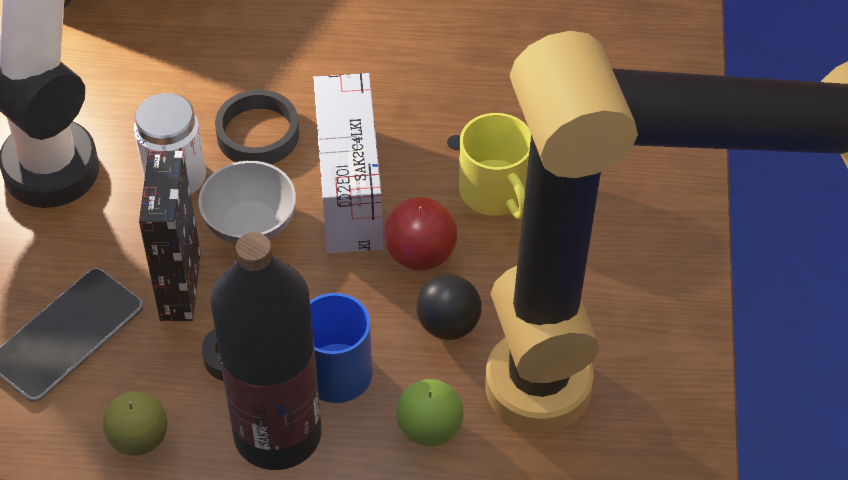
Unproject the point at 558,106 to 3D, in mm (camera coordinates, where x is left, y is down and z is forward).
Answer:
(-107, -106, 1454)

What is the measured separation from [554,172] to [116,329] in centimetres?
59.6

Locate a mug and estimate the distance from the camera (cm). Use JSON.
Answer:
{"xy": [338, 333], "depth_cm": 186.1}

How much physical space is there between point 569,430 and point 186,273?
0.41 metres

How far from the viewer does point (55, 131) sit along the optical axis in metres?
1.91

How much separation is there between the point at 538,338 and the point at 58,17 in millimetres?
580

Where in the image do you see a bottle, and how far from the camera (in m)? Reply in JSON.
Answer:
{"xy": [267, 356], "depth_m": 1.630}

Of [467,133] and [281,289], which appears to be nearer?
[281,289]

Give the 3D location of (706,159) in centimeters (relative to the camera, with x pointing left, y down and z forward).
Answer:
(-31.2, -8.9, 202.5)

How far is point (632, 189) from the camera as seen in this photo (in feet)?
6.56

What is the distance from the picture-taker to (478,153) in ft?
6.58

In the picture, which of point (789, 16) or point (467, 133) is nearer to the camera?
point (467, 133)

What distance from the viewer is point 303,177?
2011 mm

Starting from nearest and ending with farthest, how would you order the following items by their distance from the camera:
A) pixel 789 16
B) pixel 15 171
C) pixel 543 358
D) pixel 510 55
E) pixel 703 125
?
pixel 703 125 < pixel 543 358 < pixel 15 171 < pixel 510 55 < pixel 789 16

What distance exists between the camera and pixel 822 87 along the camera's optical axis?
1.60m

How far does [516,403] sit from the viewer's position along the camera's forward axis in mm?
1797

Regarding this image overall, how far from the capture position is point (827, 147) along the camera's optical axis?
5.291 ft

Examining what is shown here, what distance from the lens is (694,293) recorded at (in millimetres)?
1917

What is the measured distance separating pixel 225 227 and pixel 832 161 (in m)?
1.24
